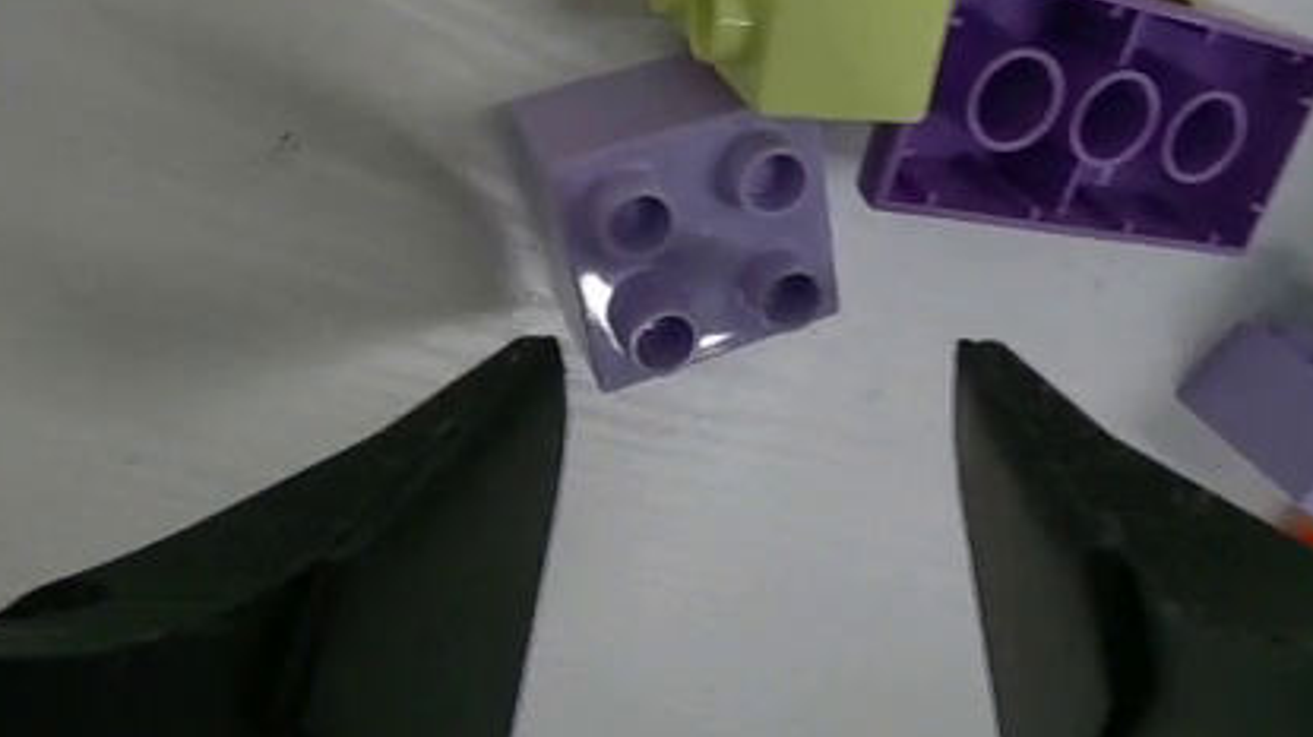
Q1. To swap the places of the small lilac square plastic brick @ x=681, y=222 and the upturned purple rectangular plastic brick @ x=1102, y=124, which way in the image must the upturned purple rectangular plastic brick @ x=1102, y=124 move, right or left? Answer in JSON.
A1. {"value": "left"}

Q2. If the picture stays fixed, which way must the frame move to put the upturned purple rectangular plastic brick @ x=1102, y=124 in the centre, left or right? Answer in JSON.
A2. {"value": "right"}

